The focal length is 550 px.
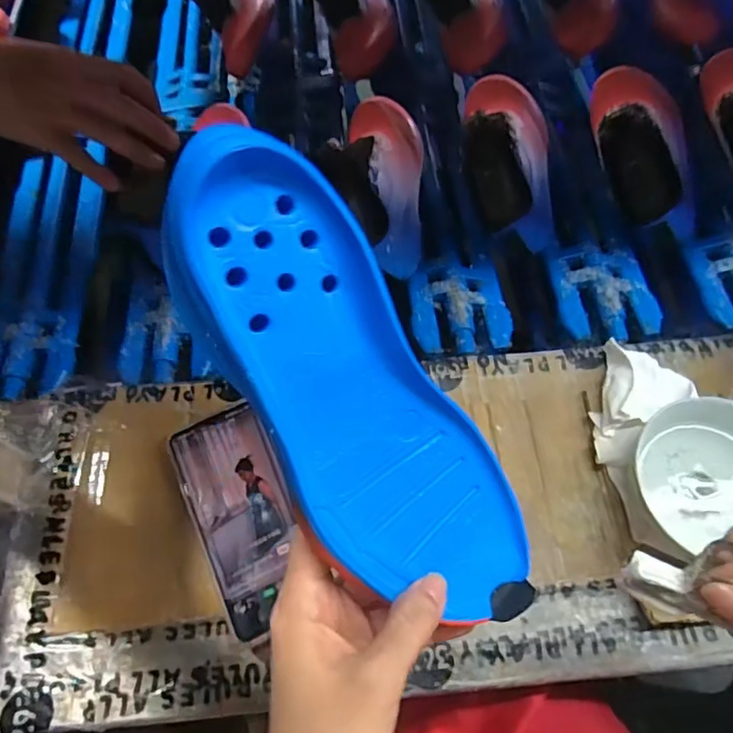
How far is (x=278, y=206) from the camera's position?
23.0 centimetres

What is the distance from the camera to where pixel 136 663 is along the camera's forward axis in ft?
1.21

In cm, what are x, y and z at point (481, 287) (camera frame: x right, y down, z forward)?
(11.4, -7.8, 54.5)

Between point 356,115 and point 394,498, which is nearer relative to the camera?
point 394,498

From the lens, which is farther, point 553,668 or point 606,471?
point 606,471

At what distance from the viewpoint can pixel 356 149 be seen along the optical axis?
538 mm

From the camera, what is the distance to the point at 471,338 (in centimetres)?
50.7

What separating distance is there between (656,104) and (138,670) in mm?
700

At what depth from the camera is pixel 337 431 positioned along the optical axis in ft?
0.80

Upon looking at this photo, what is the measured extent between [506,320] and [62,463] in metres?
0.40

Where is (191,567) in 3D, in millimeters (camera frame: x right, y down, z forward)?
(-124, 142, 390)

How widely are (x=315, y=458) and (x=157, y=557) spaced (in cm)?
22.5

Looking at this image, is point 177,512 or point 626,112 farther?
point 626,112

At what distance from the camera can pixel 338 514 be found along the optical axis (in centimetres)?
24.4

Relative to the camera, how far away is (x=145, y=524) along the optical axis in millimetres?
403

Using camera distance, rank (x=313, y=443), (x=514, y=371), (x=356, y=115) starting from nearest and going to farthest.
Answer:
(x=313, y=443) < (x=514, y=371) < (x=356, y=115)

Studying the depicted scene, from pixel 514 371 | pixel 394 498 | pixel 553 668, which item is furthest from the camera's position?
pixel 514 371

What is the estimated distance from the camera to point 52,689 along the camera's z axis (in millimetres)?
364

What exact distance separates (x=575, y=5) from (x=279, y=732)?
827mm

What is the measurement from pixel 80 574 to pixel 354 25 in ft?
2.12

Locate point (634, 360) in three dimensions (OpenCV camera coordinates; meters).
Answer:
(0.215, -0.005, 0.441)

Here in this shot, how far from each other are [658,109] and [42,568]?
0.71 m

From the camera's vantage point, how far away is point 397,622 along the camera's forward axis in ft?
0.77
